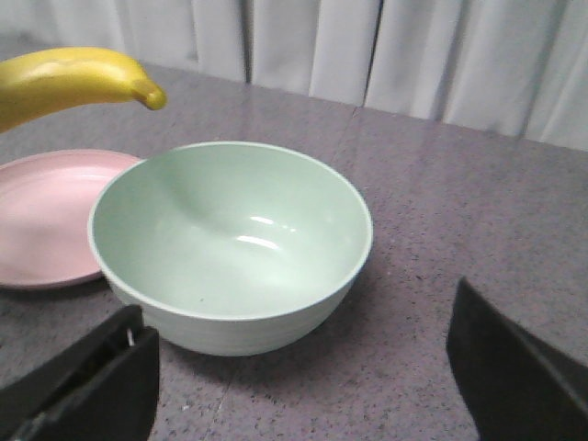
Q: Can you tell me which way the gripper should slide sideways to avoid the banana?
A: right
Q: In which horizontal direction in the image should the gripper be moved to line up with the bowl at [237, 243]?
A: left
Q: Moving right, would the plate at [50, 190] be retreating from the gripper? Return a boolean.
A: false
